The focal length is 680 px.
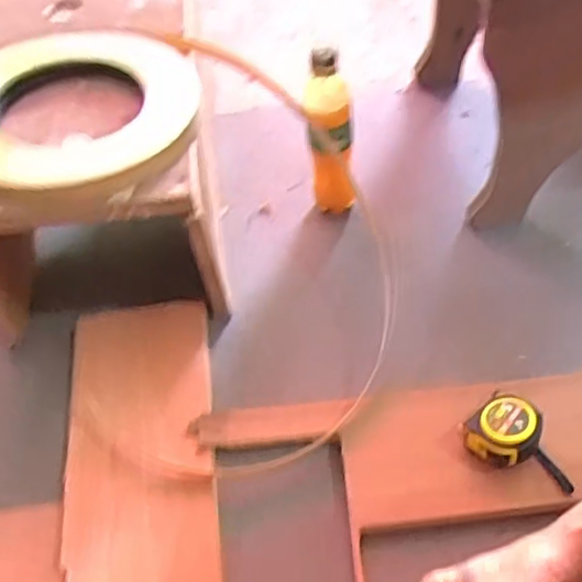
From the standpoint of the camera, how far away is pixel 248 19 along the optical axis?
1.238 meters

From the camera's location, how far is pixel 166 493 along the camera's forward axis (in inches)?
25.67

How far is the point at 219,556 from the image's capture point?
0.592 metres

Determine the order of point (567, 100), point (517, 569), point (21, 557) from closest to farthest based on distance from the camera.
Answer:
1. point (517, 569)
2. point (21, 557)
3. point (567, 100)

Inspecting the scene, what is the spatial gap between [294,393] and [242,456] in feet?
0.417

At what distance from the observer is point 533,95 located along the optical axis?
73.1 cm

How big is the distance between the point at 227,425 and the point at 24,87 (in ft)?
1.355

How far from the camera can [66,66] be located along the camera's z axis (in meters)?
0.832

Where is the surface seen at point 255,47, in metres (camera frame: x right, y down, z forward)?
(-0.048, -0.385, 1.263)

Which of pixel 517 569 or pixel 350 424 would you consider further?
pixel 350 424

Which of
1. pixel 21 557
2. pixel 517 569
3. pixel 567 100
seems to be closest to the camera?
pixel 517 569

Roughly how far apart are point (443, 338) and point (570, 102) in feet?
0.910

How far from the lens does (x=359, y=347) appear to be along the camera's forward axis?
818mm

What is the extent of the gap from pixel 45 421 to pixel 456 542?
464 mm

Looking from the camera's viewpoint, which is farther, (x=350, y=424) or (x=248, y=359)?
(x=248, y=359)

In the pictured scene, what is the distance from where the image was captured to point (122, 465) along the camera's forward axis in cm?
67.2

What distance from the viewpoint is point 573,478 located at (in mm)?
592

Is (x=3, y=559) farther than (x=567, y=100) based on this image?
No

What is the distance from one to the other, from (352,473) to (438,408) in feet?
0.374

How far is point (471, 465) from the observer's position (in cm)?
62.6

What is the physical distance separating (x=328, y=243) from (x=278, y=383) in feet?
0.722

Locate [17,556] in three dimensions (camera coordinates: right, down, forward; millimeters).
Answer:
(-257, 253, 646)

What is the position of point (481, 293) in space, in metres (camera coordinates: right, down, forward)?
(0.214, 0.005, 0.761)
